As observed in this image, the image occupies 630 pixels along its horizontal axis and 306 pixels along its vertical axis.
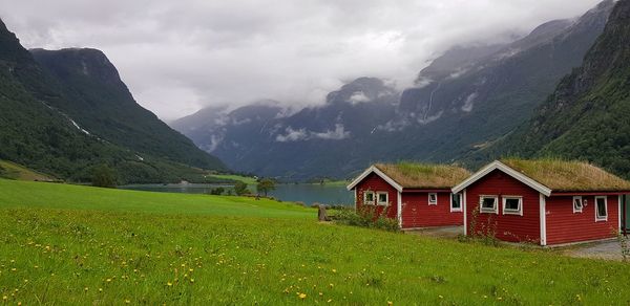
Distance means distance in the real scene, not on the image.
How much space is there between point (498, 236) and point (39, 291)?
1141 inches

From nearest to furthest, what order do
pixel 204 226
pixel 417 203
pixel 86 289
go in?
1. pixel 86 289
2. pixel 204 226
3. pixel 417 203

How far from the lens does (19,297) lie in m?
6.56

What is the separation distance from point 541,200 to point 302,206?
163 feet

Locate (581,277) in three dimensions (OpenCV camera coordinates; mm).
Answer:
(7166, 3350, 13695)

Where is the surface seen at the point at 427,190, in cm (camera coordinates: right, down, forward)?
(881, 291, 3969)

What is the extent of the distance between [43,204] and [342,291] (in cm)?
3539

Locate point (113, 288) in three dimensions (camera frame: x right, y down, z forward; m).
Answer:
(-2.95, 2.00, 7.46)

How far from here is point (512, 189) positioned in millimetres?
31016

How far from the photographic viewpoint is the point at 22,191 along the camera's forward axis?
1781 inches

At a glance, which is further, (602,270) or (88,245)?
(602,270)

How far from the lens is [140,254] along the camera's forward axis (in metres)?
11.7

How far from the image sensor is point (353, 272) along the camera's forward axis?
1155 cm

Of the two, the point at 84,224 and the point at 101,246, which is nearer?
the point at 101,246

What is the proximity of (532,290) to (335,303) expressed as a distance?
17.4 ft

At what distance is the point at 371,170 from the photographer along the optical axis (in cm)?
4144

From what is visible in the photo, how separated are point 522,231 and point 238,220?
17.0 m

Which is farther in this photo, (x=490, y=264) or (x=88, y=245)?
(x=490, y=264)

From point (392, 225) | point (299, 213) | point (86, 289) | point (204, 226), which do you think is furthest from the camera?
point (299, 213)

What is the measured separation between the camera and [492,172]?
106 ft

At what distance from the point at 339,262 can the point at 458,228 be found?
27436 millimetres

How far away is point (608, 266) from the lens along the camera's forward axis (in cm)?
1692

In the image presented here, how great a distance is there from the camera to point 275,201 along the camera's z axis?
7888 centimetres
